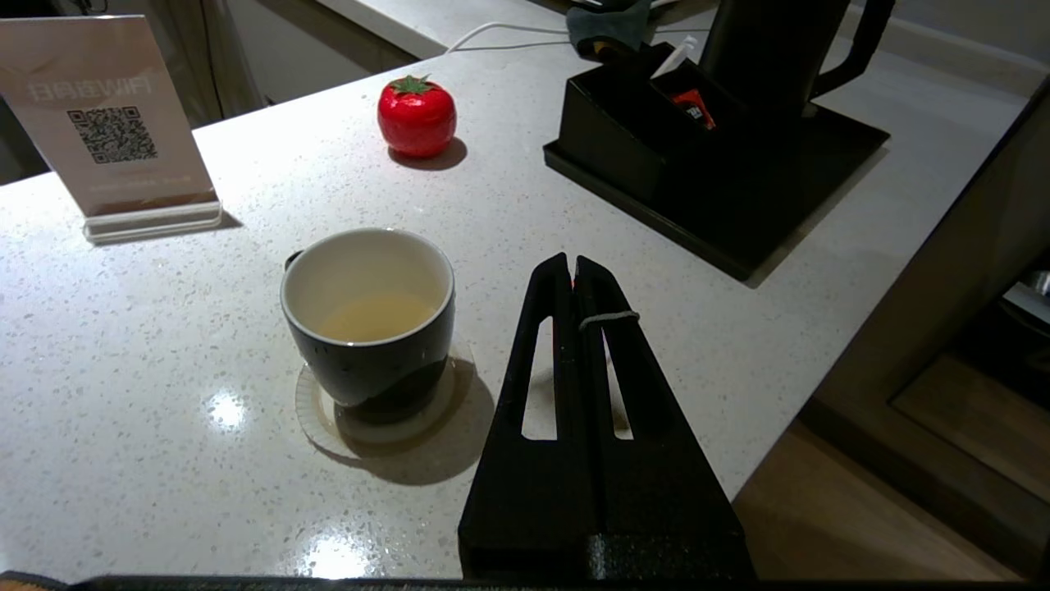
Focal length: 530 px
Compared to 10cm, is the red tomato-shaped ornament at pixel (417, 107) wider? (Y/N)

N.

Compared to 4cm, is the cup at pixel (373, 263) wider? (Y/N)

Y.

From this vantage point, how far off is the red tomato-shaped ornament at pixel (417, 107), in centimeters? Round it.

50

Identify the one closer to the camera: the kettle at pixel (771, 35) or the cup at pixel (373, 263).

cup

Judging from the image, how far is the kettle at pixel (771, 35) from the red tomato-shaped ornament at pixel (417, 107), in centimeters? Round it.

36

